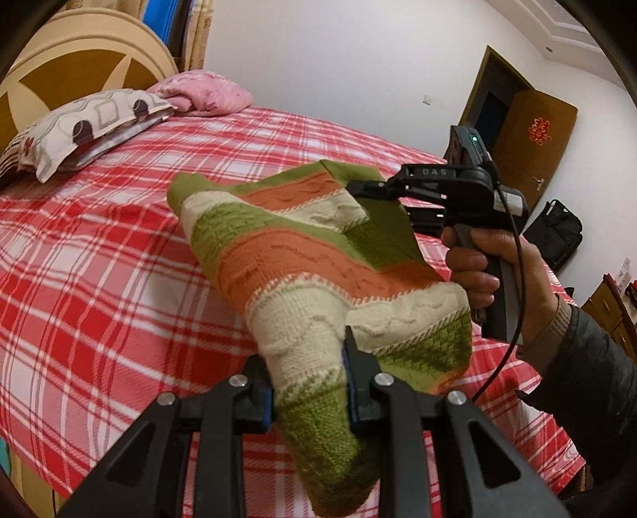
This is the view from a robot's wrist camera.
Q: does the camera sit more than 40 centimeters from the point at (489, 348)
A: No.
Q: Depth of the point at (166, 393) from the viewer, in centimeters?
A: Estimated at 7 centimeters.
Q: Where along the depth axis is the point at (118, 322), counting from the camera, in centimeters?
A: About 17 centimeters.
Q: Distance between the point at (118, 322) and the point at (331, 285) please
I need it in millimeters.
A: 194 millimeters
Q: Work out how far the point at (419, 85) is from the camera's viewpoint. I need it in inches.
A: The point at (419, 85) sits about 61 inches away.
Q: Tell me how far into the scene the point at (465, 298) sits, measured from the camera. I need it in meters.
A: 0.15 meters.
